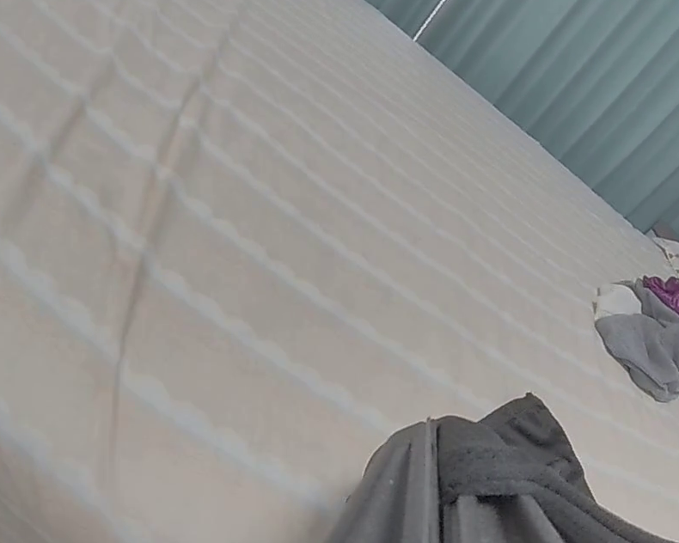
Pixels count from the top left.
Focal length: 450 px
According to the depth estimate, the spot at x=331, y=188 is 50.3 cm from the camera.
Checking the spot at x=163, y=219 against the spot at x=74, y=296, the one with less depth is the spot at x=74, y=296.
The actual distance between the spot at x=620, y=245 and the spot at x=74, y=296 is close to 122.4 cm.
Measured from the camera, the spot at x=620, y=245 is 106.2 cm away.
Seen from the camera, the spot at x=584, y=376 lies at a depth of 51.9 cm.
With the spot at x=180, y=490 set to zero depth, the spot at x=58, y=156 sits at 8.4 cm.
